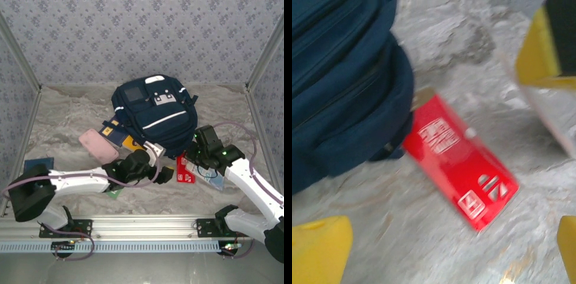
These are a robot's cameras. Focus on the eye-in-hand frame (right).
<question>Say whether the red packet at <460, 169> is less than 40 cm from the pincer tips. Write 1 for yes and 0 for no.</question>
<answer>1</answer>
